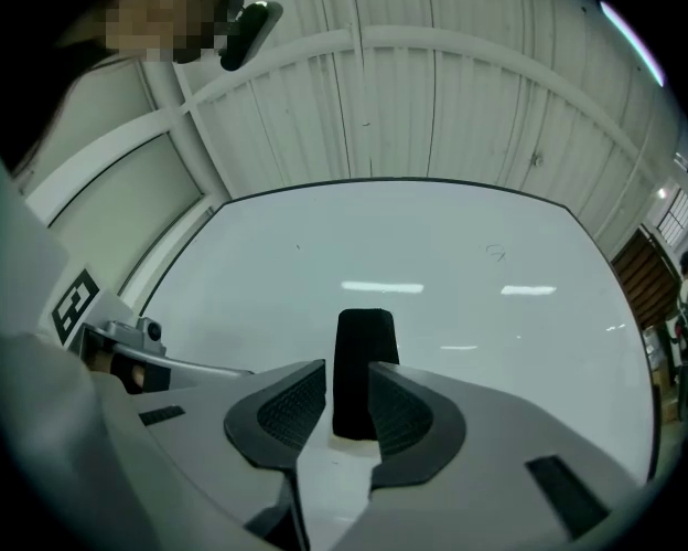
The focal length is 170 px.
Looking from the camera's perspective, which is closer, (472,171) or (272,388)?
(272,388)

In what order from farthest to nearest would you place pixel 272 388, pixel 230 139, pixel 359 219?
pixel 230 139 → pixel 359 219 → pixel 272 388

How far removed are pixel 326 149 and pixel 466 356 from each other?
1.590 metres

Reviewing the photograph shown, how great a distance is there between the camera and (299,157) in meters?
1.300

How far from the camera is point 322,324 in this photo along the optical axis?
19.1 centimetres

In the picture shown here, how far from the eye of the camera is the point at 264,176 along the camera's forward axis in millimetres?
1456

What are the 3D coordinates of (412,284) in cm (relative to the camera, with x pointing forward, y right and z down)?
(19.9, 8.6, 1.1)

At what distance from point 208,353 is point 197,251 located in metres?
0.312

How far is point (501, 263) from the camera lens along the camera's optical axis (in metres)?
0.191

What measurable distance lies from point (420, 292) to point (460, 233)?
14.1 cm

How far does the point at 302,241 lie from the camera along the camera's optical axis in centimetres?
28.6

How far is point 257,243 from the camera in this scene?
31.0 centimetres

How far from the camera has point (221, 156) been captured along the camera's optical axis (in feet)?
3.930

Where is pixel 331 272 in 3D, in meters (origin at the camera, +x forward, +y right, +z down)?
(0.235, -0.018, -0.005)

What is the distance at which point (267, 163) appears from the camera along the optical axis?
136.4 cm

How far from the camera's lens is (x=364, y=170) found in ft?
4.297

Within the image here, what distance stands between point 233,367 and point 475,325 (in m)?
0.296

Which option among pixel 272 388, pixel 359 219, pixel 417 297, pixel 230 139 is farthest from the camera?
pixel 230 139

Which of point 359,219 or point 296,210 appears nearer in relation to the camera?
point 359,219

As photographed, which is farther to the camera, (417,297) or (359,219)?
(359,219)

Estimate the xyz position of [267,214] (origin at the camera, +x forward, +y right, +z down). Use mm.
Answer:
(373, -186, -148)

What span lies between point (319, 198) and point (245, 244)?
7.70 inches

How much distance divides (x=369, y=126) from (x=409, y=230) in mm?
1311
